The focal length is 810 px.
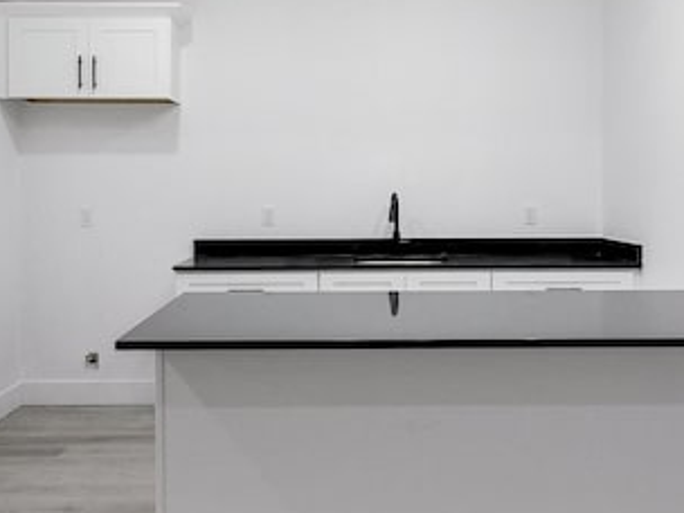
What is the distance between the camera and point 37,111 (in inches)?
181

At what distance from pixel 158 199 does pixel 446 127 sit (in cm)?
171

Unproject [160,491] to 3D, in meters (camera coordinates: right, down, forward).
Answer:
(-0.51, 0.66, 2.34)

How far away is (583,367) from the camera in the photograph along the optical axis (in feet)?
7.68

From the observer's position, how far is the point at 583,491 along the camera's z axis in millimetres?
2371

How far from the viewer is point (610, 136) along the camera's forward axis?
14.6 feet

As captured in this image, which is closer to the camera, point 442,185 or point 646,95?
point 646,95

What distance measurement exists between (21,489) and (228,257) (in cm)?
168

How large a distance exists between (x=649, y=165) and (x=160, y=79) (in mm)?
2540

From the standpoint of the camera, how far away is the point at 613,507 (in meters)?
2.38

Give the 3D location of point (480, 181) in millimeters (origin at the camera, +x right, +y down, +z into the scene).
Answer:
(802, -441, 4643)

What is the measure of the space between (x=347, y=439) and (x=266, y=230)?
2.45 m

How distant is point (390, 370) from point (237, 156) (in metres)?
2.58

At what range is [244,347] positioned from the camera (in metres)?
2.00

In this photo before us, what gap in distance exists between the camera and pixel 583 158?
4608 millimetres

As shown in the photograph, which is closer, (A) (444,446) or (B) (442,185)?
(A) (444,446)

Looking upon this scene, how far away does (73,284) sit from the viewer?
469 centimetres

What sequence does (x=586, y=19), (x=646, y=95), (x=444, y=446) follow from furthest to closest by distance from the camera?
(x=586, y=19) → (x=646, y=95) → (x=444, y=446)

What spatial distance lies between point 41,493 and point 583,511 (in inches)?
85.7

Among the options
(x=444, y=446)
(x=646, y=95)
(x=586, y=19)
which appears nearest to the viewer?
(x=444, y=446)

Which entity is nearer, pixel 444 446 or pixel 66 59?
pixel 444 446

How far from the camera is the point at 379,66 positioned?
4587 millimetres

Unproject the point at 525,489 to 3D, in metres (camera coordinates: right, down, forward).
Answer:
(0.53, 0.67, 2.37)
